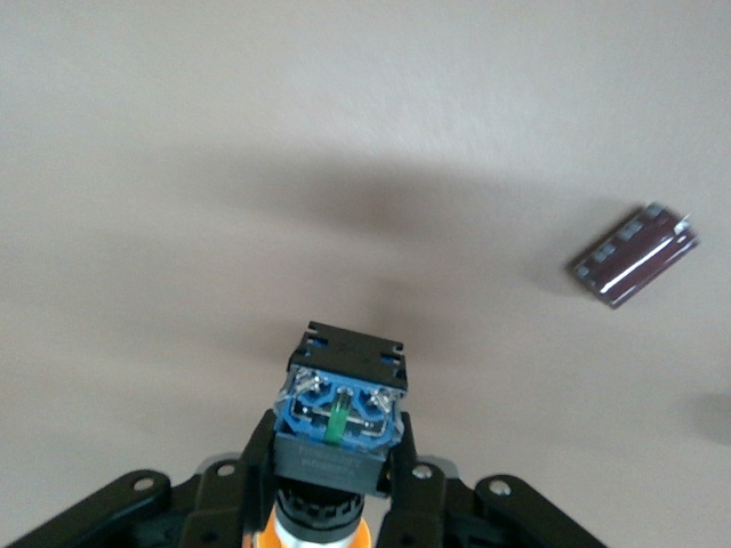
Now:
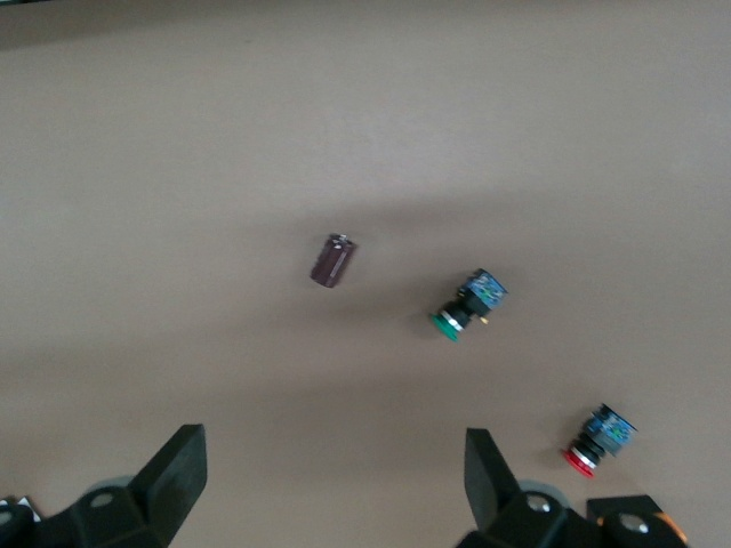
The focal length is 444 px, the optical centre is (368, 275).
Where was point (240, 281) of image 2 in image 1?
[424, 237]
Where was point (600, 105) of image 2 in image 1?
out of view
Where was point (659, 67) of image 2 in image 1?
out of view
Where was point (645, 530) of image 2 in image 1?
on the gripper
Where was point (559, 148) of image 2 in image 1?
out of view
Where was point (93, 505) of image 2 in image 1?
on the gripper
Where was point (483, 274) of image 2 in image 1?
out of view
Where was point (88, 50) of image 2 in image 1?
out of view
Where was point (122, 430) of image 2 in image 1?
[114, 429]
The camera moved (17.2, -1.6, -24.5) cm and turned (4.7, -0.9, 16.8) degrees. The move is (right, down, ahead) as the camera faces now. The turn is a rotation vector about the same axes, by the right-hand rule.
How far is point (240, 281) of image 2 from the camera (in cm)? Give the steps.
Same point in image 1: (424, 237)
Lens distortion: small
With the camera's turn undone = (424, 237) rotated by (-4.7, 0.9, -16.8) degrees = (423, 257)
Parallax in x = 423 - 240 = 183 px
Pixels from centre = 423 - 368 = 55 px
Depth = (focal length * move right - pixels from centre * move ahead) / parallax = (444 * 17.2 - 55 * (-24.5)) / 183 = (7636.8 - (-1347.5)) / 183 = 8984.3 / 183 = 49.1 cm
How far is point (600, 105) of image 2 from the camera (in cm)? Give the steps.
Same point in image 1: out of view, so can't triangulate
Depth: about 44.1 cm
